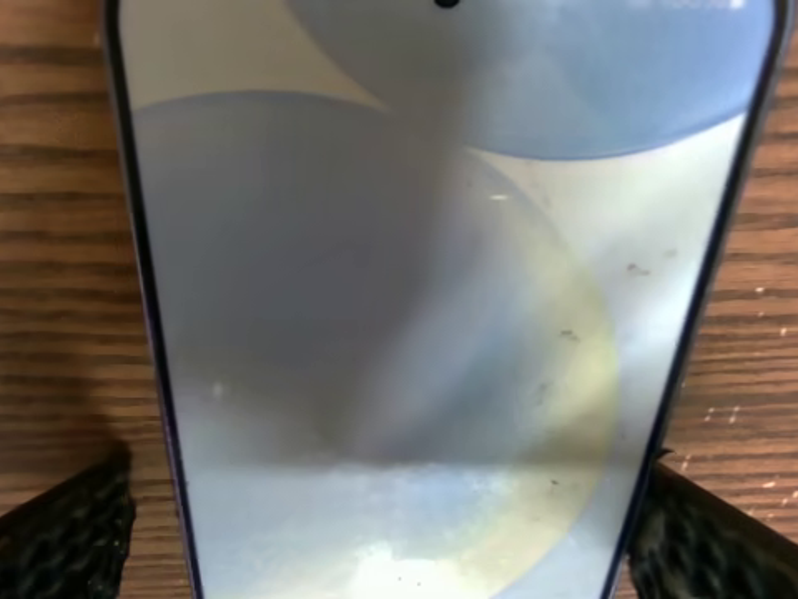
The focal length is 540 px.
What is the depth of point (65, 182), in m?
0.074
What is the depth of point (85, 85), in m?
0.068
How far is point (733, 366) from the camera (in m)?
0.086
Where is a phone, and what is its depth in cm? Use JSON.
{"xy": [434, 173], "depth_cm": 6.5}
